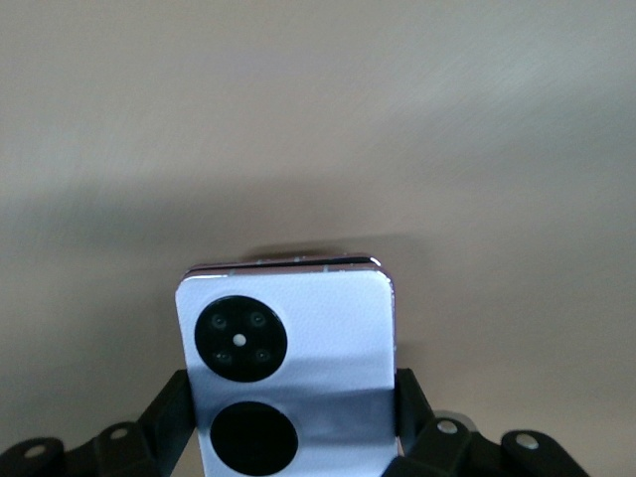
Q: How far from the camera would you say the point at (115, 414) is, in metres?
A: It's roughly 0.187 metres from the lens.
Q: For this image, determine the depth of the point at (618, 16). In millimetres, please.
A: 147 millimetres.
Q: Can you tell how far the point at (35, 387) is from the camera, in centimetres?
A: Depth: 18.3 centimetres.
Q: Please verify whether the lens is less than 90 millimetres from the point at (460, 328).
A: no
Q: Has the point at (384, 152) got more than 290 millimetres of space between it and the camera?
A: no
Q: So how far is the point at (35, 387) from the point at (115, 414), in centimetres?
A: It comes to 4.0 centimetres.
